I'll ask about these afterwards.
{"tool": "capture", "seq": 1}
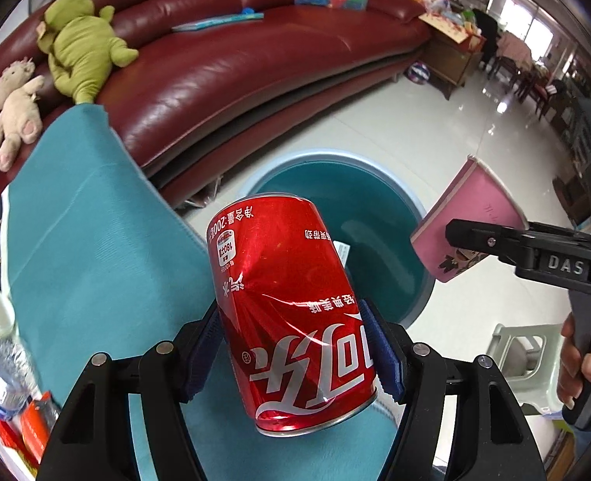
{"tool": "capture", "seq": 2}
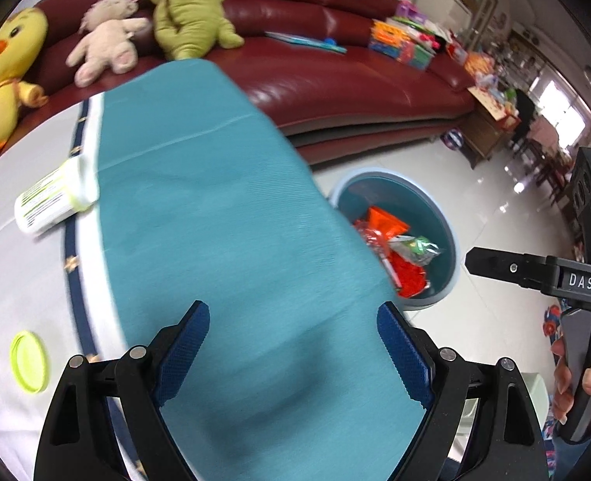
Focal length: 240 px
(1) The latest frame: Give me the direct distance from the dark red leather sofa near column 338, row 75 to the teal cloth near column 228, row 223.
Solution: ~0.646 metres
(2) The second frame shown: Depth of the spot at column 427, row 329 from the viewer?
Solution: 0.719 metres, roughly.
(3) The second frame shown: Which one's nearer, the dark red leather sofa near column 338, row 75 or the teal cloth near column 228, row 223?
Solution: The teal cloth is the nearer one.
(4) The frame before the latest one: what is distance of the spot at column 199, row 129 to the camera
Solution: Its depth is about 0.429 metres.
